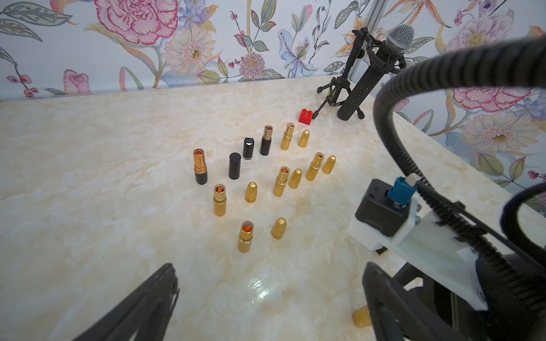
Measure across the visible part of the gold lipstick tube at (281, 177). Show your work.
Real size ≈ 5.6 cm
Opposite edges: (275, 196), (286, 167)
Apparent size = √((286 − 275)² + (196 − 167)²) = 31 px
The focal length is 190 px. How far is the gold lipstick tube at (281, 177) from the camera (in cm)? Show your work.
Depth = focal length × real size ÷ apparent size = 190 × 5.6 ÷ 31 = 34.3 cm
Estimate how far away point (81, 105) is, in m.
0.41
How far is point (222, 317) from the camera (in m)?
0.22
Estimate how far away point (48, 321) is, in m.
0.20
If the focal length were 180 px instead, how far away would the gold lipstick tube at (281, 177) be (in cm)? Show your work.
Depth = focal length × real size ÷ apparent size = 180 × 5.6 ÷ 31 = 32.5 cm
